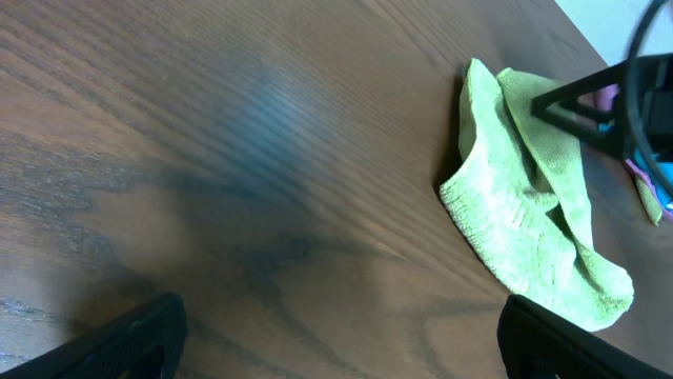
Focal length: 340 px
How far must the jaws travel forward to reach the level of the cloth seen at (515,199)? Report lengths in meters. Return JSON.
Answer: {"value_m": 0.185}
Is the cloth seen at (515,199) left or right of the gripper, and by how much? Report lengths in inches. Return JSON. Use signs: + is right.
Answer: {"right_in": 5.9}
